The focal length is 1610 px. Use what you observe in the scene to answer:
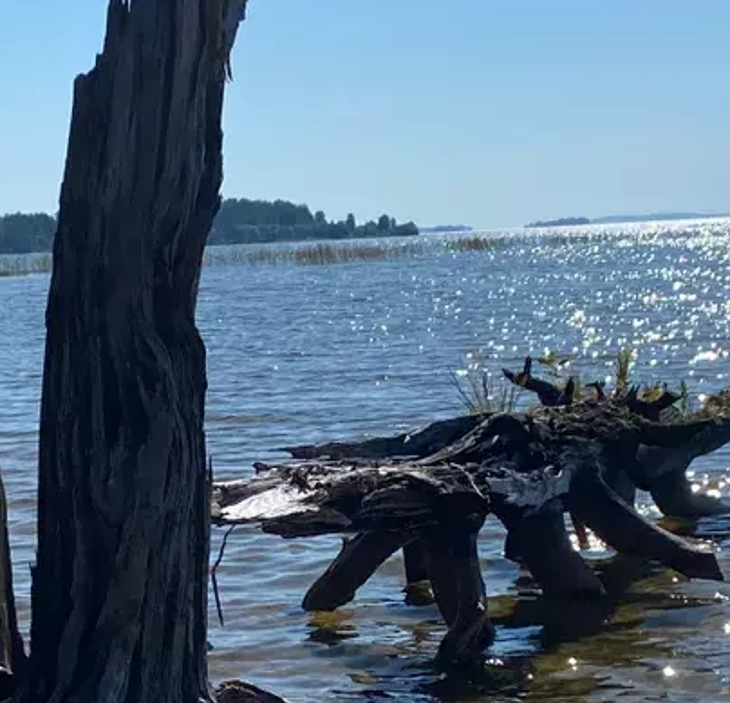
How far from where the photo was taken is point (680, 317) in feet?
163

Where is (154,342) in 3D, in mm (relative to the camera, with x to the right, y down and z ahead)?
(-809, -34, 6296)

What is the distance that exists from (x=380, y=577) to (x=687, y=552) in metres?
3.29

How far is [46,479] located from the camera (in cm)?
664

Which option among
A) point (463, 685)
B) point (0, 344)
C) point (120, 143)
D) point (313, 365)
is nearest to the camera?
point (120, 143)

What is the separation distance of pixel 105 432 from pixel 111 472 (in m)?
0.16

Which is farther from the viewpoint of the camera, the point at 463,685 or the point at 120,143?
the point at 463,685

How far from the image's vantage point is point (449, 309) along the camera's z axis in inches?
2219

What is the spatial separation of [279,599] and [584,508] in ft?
8.80

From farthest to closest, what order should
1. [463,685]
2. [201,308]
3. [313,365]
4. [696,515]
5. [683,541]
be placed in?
[201,308], [313,365], [696,515], [683,541], [463,685]

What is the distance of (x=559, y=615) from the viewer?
479 inches

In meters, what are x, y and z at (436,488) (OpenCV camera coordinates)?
(0.48, 0.92, 10.73)

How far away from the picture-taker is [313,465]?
11339 millimetres

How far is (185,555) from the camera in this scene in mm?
6496

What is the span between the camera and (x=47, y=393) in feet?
21.7

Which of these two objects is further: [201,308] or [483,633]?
[201,308]

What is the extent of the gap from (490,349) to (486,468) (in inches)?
1075

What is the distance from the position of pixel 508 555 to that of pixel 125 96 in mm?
7329

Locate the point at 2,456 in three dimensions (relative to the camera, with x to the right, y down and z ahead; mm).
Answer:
(-4900, 1425, 22256)

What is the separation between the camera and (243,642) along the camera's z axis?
12.0 metres

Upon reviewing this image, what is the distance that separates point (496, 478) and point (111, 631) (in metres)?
5.44

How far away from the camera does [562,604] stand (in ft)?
40.4

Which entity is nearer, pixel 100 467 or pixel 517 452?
pixel 100 467
